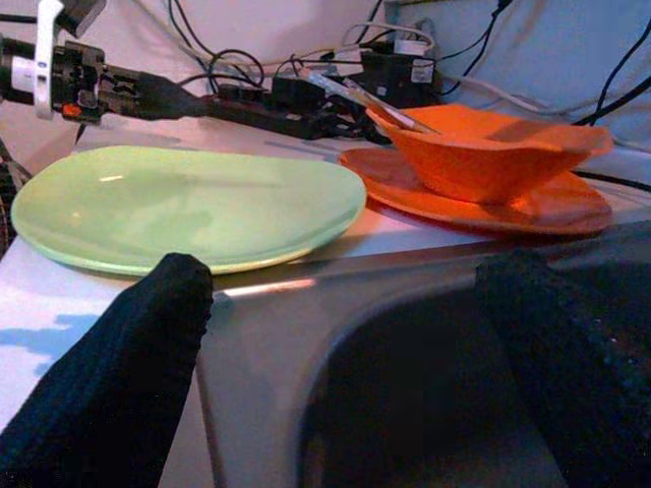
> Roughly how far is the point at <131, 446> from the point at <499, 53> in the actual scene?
26.2 in.
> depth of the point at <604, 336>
2.5 in.
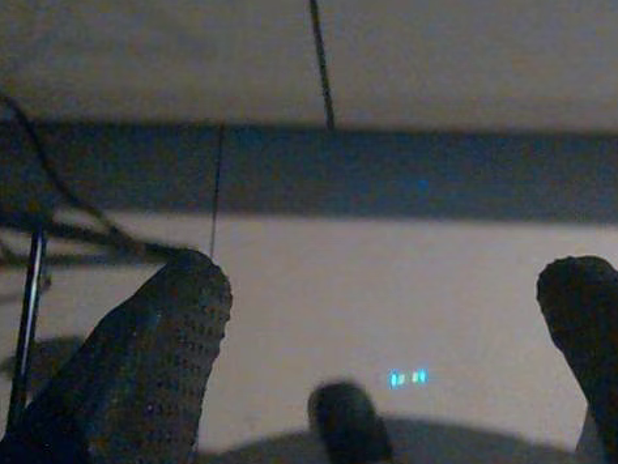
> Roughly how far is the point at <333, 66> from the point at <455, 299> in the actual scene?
12.1 in.
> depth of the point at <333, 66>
19.2 in.
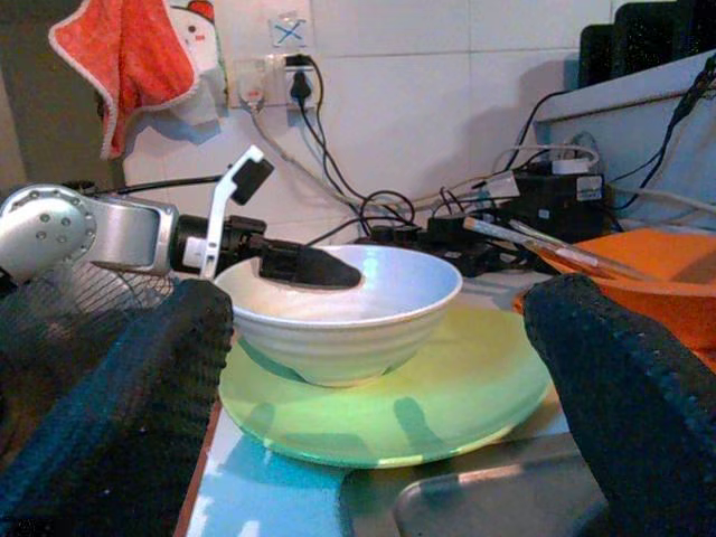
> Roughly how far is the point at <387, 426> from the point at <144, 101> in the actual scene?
25.2 in.
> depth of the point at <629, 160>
26.1 in.
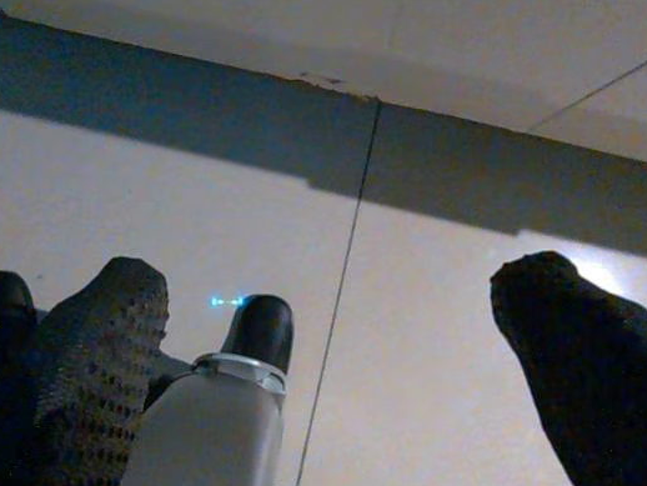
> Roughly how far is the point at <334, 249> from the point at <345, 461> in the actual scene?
10.2 in.
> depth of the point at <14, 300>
21.4 in.
